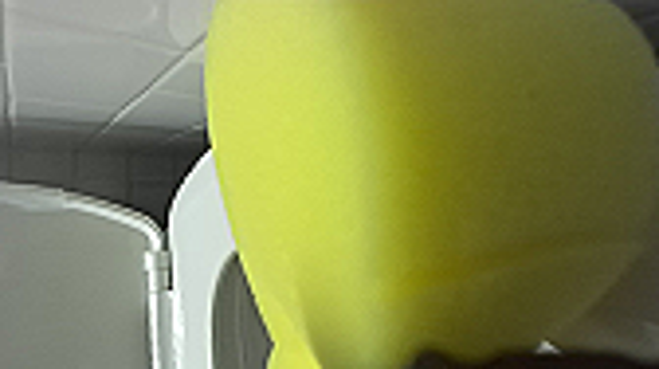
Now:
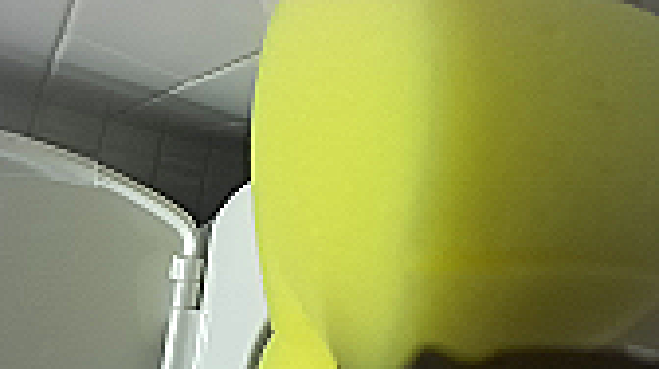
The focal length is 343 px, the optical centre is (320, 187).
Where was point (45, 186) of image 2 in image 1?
[25, 217]
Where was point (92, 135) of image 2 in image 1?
[65, 170]
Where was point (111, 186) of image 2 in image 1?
[79, 206]
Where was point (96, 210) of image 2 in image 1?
[71, 228]
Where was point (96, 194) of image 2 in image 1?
[67, 215]
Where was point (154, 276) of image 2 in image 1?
[130, 271]
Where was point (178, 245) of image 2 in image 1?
[145, 244]
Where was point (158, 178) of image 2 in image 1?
[134, 196]
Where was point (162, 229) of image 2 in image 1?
[130, 234]
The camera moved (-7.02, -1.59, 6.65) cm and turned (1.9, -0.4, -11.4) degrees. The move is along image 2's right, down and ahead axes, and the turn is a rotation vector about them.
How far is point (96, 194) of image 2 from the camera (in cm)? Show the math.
Match in image 1: (67, 215)
Lens distortion: small
Corrected for the turn = (67, 215) rotated by (-1.9, 0.4, 11.4) degrees = (69, 176)
Parallax in x = 69 - 96 = -27 px
Pixels from centre = 69 - 320 = -251 px
Depth = (focal length · move right - pixels from centre · move ahead) / parallax = (343 · (-7.02) - (-251) · 6.65) / (-27) = (-2407.86 - (-1669.15)) / (-27) = -738.71 / (-27) = 27.4 cm
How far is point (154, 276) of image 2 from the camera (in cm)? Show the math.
Match in image 1: (130, 271)
Lens distortion: small
Corrected for the turn = (130, 271) rotated by (-1.9, 0.4, 11.4) degrees = (118, 243)
Parallax in x = 118 - 154 = -36 px
Pixels from centre = 118 - 320 = -202 px
Depth = (focal length · move right - pixels from centre · move ahead) / parallax = (343 · (-7.02) - (-202) · 6.65) / (-36) = (-2407.86 - (-1343.3)) / (-36) = -1064.56 / (-36) = 29.6 cm
